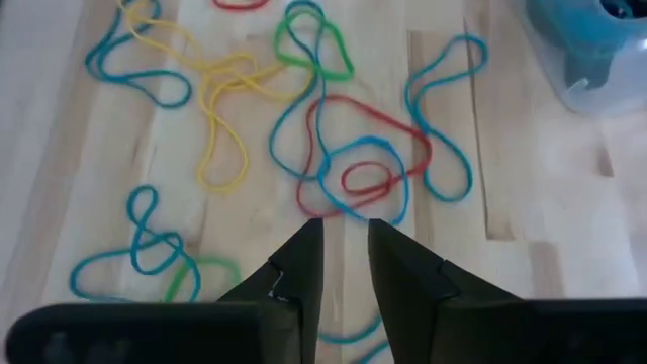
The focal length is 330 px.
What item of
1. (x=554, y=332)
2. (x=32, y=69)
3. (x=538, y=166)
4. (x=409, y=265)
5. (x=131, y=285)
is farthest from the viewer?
(x=32, y=69)

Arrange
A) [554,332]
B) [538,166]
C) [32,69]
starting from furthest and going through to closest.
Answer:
[32,69] → [538,166] → [554,332]

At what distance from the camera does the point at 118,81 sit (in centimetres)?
23.5

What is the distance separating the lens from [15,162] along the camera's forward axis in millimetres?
217

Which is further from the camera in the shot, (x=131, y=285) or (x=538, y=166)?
(x=538, y=166)

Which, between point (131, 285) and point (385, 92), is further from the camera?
point (385, 92)

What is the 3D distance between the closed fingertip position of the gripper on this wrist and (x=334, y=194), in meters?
0.10

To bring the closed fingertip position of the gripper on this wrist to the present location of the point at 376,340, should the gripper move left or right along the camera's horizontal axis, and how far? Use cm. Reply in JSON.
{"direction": "right", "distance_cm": 2.0}

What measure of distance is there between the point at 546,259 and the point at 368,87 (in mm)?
157

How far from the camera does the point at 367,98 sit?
230mm

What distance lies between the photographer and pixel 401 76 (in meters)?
0.23

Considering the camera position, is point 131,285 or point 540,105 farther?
point 540,105

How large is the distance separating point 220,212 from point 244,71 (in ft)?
0.34

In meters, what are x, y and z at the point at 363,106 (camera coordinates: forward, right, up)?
(0.227, 0.029, 0.050)

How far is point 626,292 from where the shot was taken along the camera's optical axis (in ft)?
0.63

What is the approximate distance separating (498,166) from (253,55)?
18.7 centimetres

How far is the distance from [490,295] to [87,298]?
219 millimetres

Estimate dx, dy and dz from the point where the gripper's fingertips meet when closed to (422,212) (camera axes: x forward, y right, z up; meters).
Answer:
(0.096, 0.052, -0.002)

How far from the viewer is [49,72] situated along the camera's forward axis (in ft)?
0.78

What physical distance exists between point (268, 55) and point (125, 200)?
139 millimetres

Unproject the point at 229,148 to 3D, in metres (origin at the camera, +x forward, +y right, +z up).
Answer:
(0.219, -0.061, 0.021)

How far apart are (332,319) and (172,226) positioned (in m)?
0.11

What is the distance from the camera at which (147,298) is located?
19.1cm

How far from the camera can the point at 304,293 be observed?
0.06m

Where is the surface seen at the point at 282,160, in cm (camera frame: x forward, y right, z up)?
(21.6, -2.6, 1.3)

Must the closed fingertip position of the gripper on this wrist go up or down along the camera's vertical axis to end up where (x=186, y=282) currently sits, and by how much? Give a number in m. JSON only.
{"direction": "down", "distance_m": 0.042}

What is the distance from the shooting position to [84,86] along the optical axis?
0.23m
